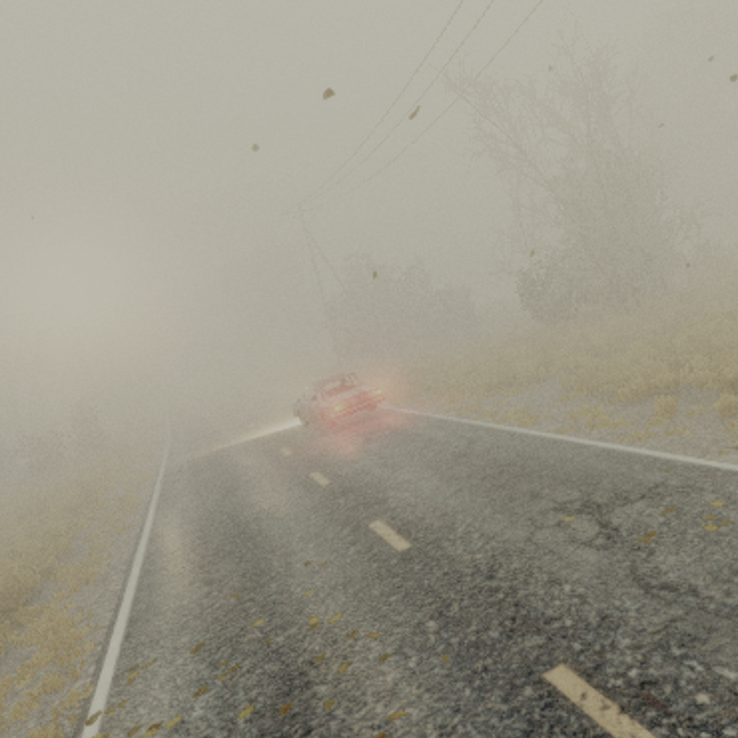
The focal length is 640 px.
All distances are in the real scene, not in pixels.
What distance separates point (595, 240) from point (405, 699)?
24253 millimetres

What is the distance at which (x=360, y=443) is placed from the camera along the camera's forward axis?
52.5ft

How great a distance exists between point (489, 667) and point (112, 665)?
5259mm

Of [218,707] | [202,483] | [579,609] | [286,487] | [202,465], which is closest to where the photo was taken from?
[579,609]

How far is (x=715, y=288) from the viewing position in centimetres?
2242

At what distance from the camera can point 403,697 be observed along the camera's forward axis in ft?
17.1

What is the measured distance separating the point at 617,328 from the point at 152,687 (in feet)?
57.7

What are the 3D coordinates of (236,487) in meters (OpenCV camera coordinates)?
(-3.05, 2.76, 15.97)

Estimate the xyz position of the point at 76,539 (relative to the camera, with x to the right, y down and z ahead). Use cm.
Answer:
(-746, 434, 1800)

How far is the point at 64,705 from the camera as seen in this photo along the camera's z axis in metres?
7.99

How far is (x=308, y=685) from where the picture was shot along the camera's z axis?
5975 mm

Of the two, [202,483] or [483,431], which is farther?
[202,483]

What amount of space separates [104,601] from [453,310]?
32214mm

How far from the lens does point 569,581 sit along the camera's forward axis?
5933mm

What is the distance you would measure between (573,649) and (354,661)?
207 cm

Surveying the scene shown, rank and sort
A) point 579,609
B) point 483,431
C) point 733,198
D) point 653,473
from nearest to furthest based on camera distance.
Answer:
point 579,609
point 653,473
point 483,431
point 733,198

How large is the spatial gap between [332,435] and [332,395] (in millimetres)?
1854

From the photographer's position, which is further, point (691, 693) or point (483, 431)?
point (483, 431)

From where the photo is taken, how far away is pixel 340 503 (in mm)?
11266

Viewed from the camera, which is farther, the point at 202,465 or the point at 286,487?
the point at 202,465

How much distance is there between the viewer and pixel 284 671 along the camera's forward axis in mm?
6400

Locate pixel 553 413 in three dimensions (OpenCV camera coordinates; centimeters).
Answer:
(398, 93, 1335)

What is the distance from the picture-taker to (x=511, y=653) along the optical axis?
519cm
